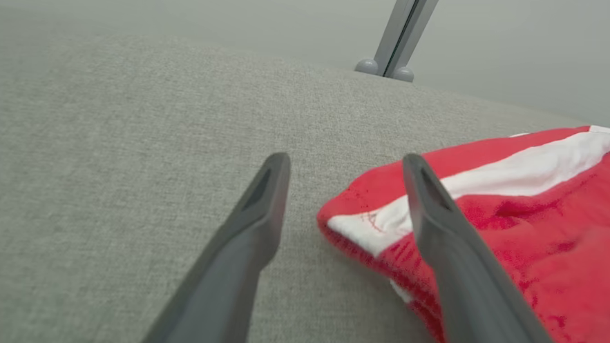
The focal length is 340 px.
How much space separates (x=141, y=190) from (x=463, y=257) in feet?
0.447

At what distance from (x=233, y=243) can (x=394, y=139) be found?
0.162 m

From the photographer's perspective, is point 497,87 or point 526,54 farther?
point 497,87

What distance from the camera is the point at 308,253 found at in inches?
5.87

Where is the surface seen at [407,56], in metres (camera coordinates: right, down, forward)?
(0.177, -0.201, 0.561)

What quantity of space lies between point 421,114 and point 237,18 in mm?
374

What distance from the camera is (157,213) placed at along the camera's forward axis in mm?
151

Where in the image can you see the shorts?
(606, 261)

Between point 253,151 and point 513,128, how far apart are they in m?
0.222

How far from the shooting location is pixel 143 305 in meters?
0.126

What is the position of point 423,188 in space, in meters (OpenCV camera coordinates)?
(0.031, 0.005, 0.087)

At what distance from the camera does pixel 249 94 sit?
0.226 m

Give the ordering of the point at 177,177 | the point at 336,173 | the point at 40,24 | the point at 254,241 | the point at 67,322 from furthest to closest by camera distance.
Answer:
the point at 40,24 > the point at 336,173 > the point at 177,177 > the point at 67,322 > the point at 254,241

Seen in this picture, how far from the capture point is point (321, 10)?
1.638 feet

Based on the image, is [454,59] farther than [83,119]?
Yes

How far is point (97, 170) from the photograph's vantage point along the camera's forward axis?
16.1 cm

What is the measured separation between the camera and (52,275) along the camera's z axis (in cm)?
12.8

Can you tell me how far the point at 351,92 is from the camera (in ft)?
0.840
